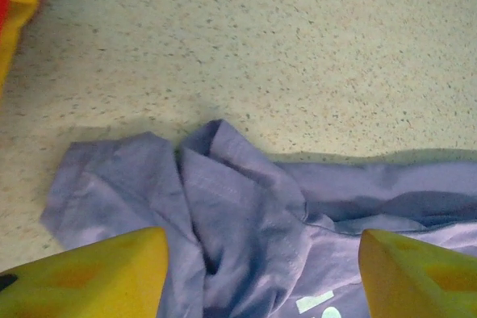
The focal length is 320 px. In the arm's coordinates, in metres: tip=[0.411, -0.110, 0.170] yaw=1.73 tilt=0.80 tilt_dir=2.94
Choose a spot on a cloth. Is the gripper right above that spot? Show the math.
Cloth: at (264, 232)
Going straight down, the gripper lands at: (198, 227)
Offset right in the picture ≈ 0.041 m
Offset up in the picture ≈ -0.003 m
Picture right, in the arm's axes = (cos(yaw), sin(yaw)) = (cos(1.73), sin(1.73)) = (-0.159, 0.987)
Picture up, in the arm's axes = (-sin(yaw), cos(yaw)) = (-0.987, -0.159)
Move = offset right · picture right + offset up · picture up = 0.041 · (-0.159, 0.987) + (-0.003) · (-0.987, -0.159) = (-0.004, 0.041) m
Target = tip + move = (0.411, -0.110) + (-0.004, 0.041) = (0.407, -0.069) m
Distance to move = √((-0.004)² + 0.041²) = 0.041 m
Lined up (within 0.02 m)? 0.041 ≥ 0.02, so no
